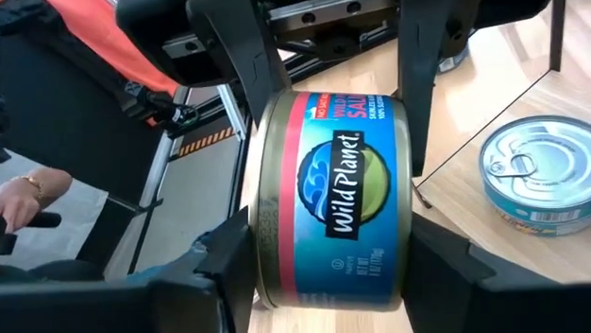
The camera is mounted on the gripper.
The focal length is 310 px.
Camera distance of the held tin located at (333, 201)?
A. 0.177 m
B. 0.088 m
B
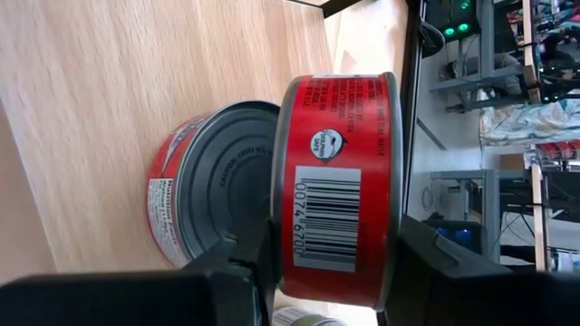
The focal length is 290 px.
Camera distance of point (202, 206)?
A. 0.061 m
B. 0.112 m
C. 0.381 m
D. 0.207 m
B
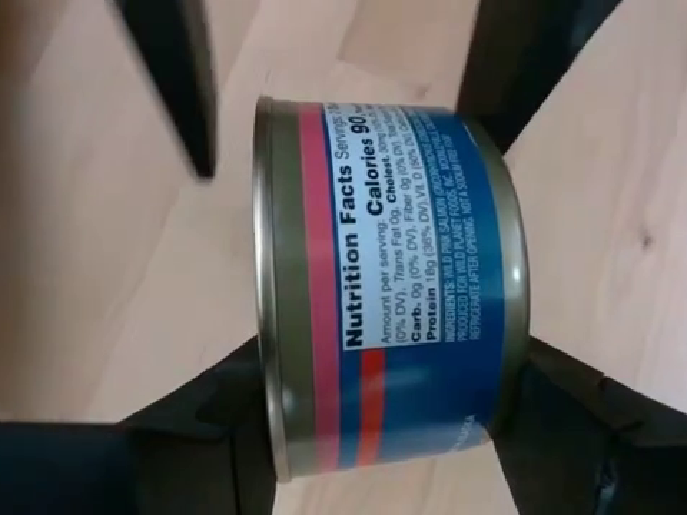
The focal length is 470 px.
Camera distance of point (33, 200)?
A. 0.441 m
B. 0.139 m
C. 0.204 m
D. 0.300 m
C
